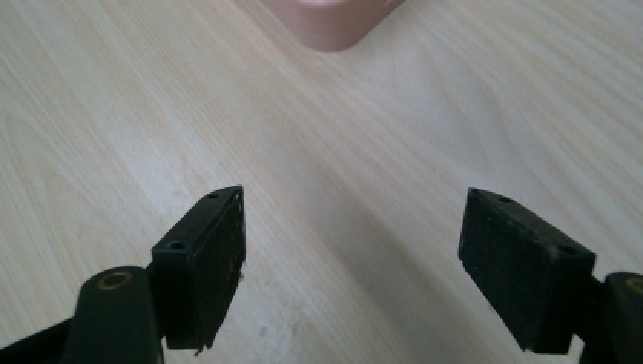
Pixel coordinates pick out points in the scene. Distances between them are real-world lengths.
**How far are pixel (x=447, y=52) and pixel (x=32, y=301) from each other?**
9.4 in.

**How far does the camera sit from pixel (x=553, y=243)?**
2.6 in.

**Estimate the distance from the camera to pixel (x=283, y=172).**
6.3 in.

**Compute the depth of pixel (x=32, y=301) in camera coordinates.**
6.5 in.

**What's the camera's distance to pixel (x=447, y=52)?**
6.3 in.

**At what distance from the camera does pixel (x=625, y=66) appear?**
5.8 in.

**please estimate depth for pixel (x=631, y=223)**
5.5 in.

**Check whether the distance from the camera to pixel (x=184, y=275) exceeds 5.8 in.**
No.

